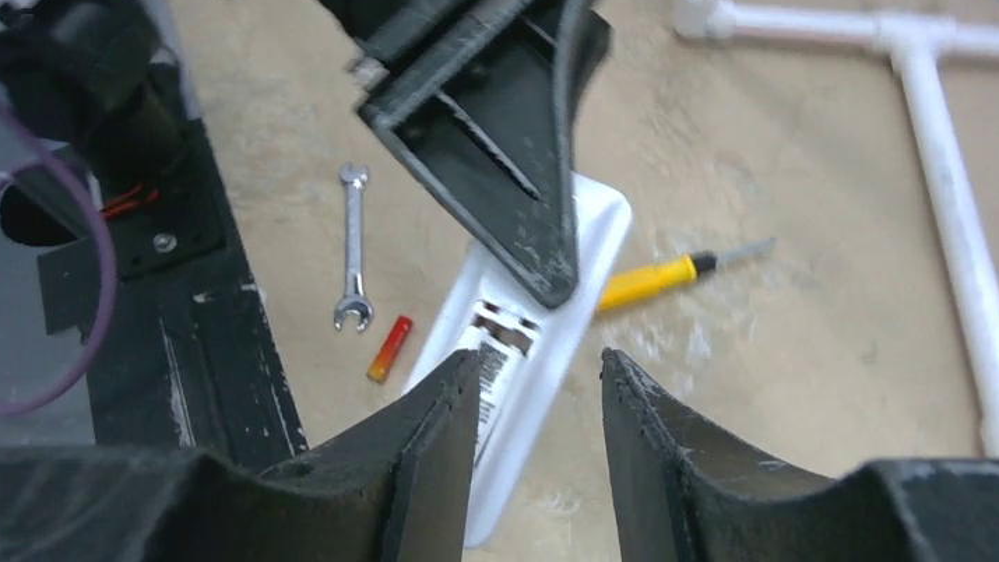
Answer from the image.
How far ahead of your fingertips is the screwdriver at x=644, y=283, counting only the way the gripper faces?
6.8 in.

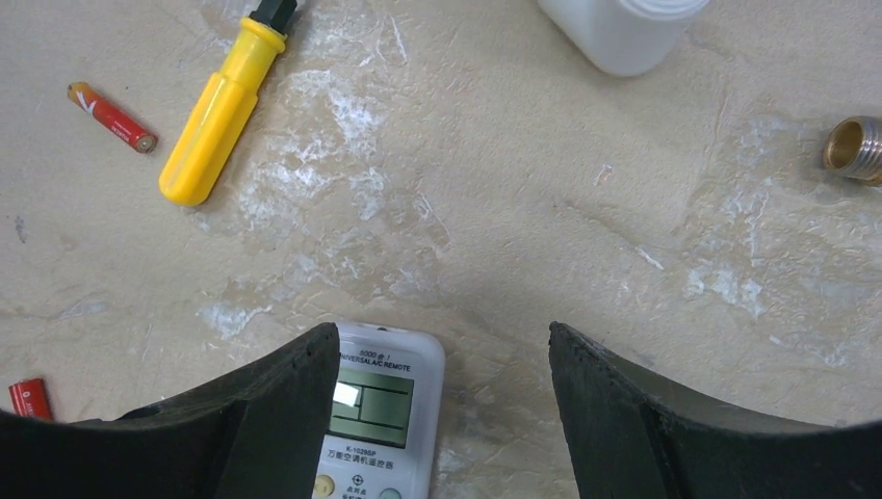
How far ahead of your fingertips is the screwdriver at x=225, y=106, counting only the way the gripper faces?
3.4 in.

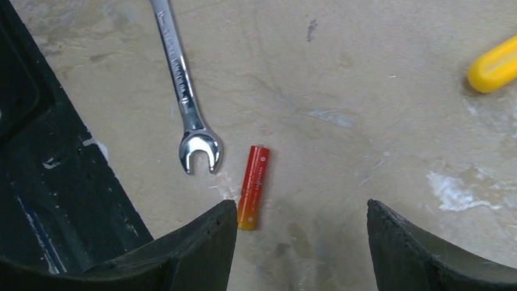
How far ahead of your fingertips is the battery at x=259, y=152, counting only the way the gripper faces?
1.4 in.

